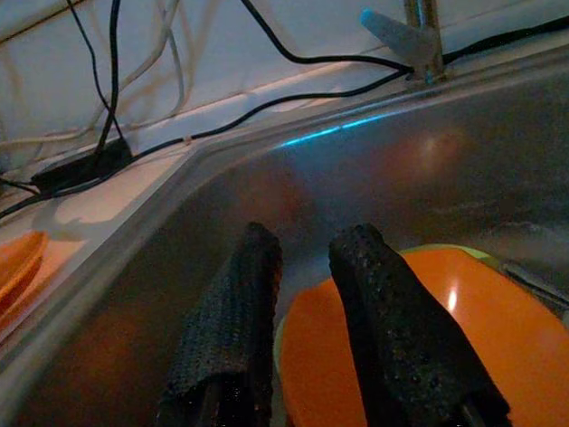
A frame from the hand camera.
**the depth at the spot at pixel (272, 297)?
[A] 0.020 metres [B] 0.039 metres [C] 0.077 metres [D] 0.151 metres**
[C] 0.077 metres

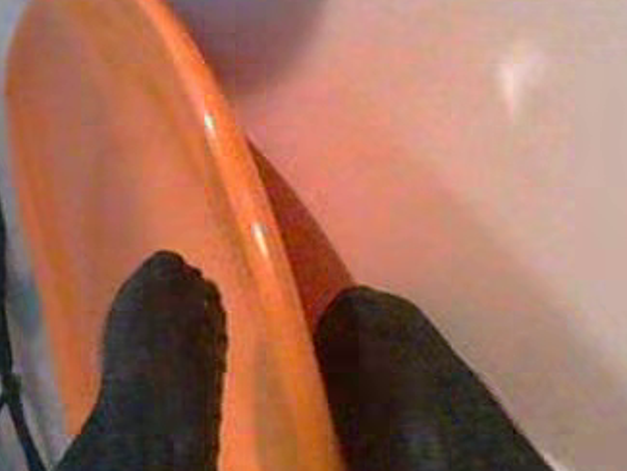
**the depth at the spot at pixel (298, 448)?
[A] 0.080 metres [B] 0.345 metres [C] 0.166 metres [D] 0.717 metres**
[A] 0.080 metres

